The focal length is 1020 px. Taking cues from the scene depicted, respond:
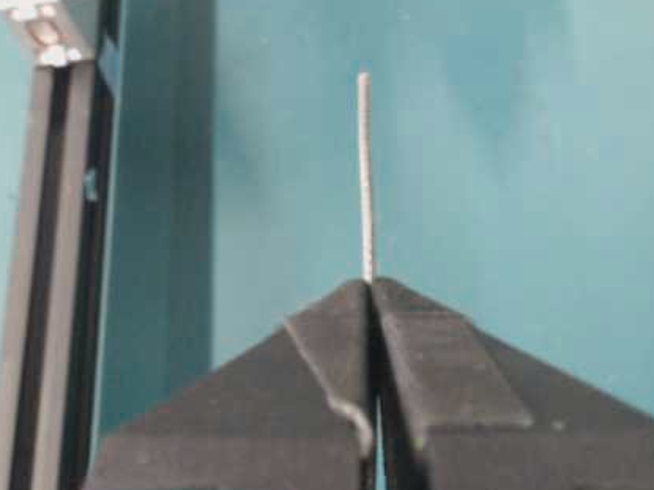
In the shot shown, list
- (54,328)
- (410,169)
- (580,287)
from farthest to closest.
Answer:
(410,169) → (580,287) → (54,328)

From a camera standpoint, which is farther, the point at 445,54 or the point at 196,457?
the point at 445,54

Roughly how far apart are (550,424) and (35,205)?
8.95 inches

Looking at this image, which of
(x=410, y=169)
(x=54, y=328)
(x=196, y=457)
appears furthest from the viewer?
(x=410, y=169)

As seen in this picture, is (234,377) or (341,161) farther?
(341,161)

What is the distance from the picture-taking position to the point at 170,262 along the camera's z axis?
31.6cm

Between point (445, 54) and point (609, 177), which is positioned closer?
point (609, 177)

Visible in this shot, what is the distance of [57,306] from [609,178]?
163mm

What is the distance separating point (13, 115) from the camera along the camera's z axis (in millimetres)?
353

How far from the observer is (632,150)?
310 mm

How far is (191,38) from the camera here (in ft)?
1.18

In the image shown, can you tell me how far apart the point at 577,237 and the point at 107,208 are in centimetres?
13.9

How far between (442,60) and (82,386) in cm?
15.7

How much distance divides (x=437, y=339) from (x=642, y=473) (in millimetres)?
37

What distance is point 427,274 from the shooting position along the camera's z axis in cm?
30.1

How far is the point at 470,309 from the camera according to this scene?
11.55 inches

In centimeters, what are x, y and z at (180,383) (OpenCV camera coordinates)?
(-4.2, 4.0, 29.6)

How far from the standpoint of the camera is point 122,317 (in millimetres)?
309

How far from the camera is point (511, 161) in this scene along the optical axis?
1.033 ft

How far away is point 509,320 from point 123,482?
224 mm

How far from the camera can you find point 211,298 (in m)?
0.31

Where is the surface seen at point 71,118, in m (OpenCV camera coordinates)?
(-0.074, -0.037, 0.301)

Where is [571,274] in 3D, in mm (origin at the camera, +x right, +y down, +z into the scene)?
(70, 9, 293)
